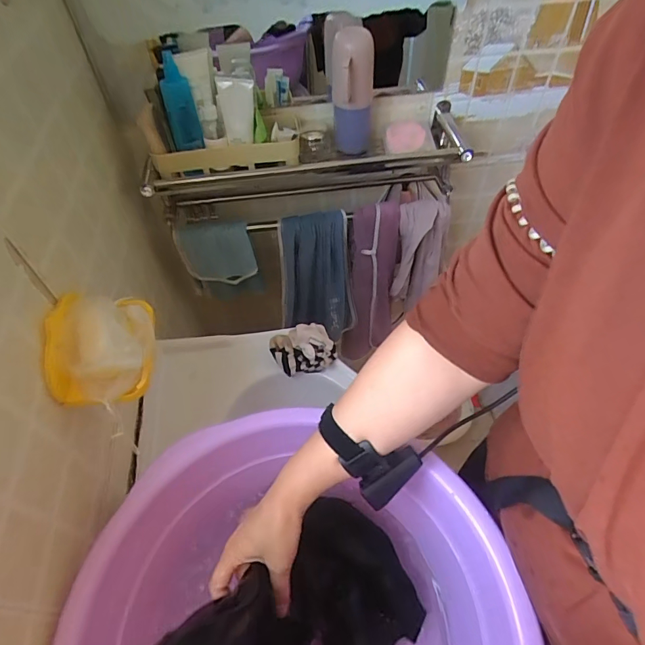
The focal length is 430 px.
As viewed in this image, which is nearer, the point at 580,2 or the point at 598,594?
the point at 598,594

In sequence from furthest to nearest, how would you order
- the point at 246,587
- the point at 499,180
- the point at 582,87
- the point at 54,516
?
the point at 499,180, the point at 54,516, the point at 246,587, the point at 582,87

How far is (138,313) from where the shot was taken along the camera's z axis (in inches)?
20.64

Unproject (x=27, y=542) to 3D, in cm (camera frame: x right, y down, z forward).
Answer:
(-26.8, 20.0, 38.7)

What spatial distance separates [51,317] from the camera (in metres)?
0.47

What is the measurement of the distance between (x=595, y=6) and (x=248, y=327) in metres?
0.92

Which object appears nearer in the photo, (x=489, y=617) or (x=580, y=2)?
(x=489, y=617)

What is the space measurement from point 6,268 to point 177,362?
13.93 inches

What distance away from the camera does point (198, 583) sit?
0.51 meters

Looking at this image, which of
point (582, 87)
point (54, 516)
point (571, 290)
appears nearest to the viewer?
point (582, 87)

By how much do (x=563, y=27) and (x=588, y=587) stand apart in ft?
2.77

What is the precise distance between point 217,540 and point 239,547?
149 millimetres

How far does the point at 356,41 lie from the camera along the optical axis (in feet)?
2.19

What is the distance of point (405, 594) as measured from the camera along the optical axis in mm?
483

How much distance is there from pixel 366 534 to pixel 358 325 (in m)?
0.60

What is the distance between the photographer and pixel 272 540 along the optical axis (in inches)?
16.63

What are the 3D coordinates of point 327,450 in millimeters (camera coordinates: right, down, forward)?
(5, 124, 410)

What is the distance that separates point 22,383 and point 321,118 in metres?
0.67

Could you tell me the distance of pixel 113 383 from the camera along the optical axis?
0.47 meters

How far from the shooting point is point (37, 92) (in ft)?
1.60

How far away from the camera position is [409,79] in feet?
4.70

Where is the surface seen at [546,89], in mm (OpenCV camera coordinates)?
(420, -438, 800)

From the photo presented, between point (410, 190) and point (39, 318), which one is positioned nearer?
point (39, 318)
